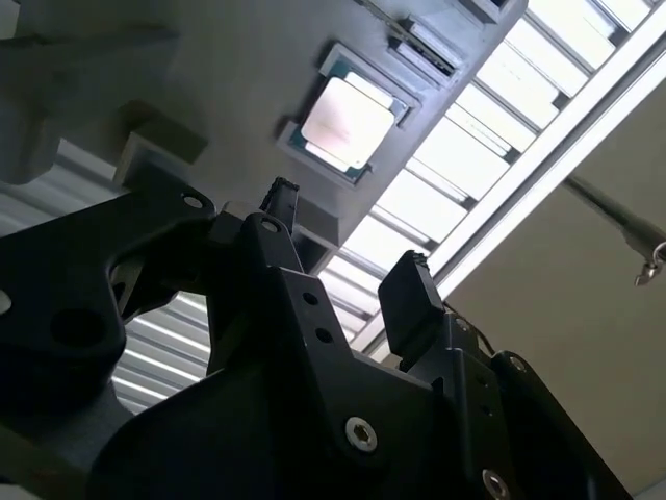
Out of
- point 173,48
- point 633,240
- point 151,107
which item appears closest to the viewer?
point 173,48

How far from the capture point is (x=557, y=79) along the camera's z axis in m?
0.236

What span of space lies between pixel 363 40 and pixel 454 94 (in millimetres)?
59

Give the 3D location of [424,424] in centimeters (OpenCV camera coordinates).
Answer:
(1.7, 3.3, 7.7)

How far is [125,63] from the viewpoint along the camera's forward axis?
0.161 meters

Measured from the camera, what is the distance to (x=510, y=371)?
10.6 cm

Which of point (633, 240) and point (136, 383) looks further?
point (633, 240)

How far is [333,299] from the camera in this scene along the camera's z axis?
0.319 meters

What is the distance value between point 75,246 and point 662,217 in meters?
1.521

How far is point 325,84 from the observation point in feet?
0.716

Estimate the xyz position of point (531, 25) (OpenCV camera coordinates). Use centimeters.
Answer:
(10.8, -12.1, 22.1)

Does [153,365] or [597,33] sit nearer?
[597,33]

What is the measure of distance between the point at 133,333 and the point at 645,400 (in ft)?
6.718

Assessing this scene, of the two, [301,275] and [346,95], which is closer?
[301,275]

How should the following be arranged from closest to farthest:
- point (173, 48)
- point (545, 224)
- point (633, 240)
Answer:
point (173, 48) → point (633, 240) → point (545, 224)

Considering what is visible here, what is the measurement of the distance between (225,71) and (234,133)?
0.114ft

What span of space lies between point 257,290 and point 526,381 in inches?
2.81

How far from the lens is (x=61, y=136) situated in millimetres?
121

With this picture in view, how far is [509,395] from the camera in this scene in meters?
0.103

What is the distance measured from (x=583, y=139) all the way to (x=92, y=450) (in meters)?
0.291

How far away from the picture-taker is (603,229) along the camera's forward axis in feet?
3.991

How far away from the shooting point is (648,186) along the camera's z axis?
3.760ft

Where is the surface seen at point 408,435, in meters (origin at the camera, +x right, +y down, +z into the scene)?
(0.013, 0.033, 0.072)
